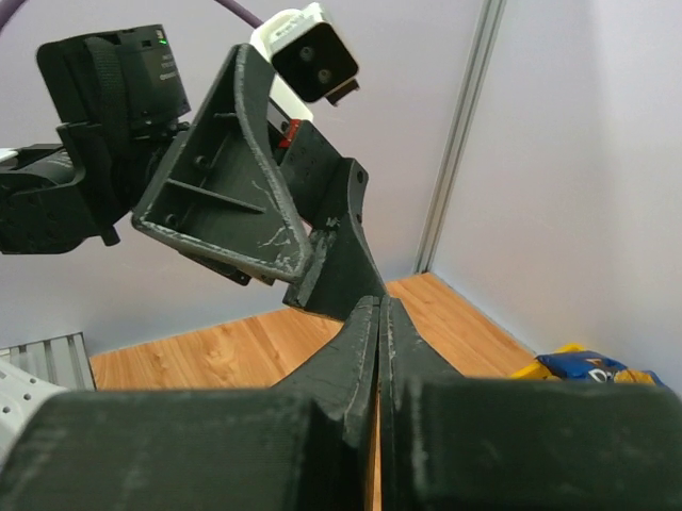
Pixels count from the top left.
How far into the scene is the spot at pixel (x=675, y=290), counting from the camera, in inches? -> 26 in
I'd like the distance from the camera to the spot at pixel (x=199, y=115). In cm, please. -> 21 cm
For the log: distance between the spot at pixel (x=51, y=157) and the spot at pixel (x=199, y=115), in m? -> 0.17 m
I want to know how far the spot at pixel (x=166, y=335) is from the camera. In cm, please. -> 85 cm
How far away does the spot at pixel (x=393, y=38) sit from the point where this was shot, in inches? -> 31 in
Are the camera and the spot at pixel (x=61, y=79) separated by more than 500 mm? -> No
